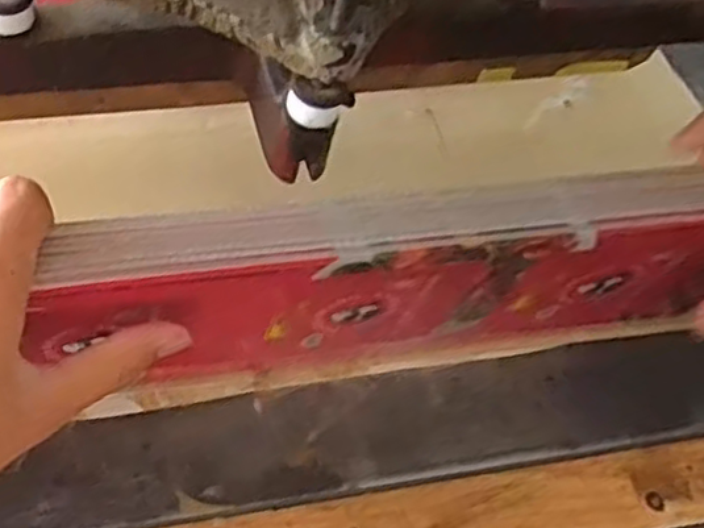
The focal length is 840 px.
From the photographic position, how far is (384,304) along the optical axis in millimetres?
347

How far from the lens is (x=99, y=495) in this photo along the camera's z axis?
33.2 centimetres

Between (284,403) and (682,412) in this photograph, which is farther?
(682,412)

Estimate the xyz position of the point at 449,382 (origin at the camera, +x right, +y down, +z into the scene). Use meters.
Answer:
(0.041, 0.053, 0.407)

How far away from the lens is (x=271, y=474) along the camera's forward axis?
1.187 feet

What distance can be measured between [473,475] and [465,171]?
0.522 ft

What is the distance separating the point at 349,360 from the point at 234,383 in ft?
0.183

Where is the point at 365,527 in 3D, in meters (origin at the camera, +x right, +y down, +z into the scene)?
(0.003, 0.109, 0.365)

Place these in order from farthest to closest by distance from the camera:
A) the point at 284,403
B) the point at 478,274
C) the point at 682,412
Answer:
1. the point at 682,412
2. the point at 284,403
3. the point at 478,274

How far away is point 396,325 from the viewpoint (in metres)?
0.367

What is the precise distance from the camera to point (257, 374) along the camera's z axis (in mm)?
378

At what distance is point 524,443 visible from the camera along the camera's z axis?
40.0 cm

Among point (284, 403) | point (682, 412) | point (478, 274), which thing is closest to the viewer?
point (478, 274)

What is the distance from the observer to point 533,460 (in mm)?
399

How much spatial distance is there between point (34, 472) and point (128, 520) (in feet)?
0.143

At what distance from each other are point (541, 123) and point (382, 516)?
0.246m

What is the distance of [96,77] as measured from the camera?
1.189ft

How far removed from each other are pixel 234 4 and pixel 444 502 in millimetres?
226

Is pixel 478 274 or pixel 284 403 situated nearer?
pixel 478 274

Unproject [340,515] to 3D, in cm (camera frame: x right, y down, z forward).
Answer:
(-0.7, 10.5, 36.5)

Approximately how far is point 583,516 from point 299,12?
24.4 cm

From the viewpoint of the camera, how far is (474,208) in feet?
1.048
